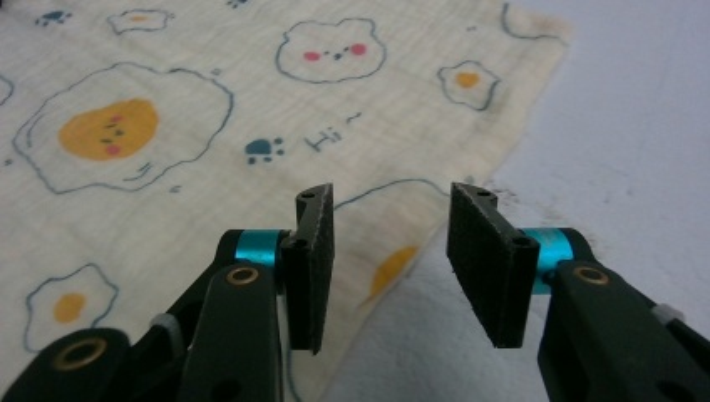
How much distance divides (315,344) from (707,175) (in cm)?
16.0

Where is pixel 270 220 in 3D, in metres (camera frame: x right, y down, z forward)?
(-0.030, 0.007, 0.130)

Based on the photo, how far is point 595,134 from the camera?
14.9 centimetres

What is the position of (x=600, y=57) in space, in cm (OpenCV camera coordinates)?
(11.9, -6.9, 17.5)

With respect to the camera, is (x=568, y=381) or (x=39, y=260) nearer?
(x=568, y=381)

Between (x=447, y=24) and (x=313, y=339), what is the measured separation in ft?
0.581

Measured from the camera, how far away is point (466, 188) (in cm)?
9.5

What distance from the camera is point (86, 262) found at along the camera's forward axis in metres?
0.123

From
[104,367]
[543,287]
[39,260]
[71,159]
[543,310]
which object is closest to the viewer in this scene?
[104,367]

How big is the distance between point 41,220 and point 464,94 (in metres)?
0.176

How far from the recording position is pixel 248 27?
0.633 ft

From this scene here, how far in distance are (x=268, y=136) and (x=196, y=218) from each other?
44 millimetres

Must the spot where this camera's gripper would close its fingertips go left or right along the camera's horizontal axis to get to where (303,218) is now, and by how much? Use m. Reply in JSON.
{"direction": "left", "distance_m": 0.020}

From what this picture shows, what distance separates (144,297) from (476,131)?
13.7cm

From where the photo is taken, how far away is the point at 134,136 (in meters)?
0.153

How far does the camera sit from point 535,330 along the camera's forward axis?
3.61 inches

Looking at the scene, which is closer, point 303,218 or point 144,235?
point 303,218

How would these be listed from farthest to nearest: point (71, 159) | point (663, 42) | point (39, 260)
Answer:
1. point (663, 42)
2. point (71, 159)
3. point (39, 260)

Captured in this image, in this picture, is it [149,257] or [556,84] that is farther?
[556,84]

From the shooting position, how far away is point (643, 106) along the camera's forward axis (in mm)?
157

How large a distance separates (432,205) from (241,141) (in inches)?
3.20

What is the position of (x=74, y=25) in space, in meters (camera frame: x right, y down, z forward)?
(-0.152, -0.095, 0.197)

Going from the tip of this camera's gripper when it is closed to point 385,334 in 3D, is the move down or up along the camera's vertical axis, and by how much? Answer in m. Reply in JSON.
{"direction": "down", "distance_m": 0.034}

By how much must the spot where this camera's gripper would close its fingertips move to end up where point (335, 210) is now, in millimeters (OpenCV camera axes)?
(-16, -3, 20)

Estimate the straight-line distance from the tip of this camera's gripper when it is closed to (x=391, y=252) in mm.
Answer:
16

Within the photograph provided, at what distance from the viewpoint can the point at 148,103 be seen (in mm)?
163

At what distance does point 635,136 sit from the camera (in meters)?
0.148
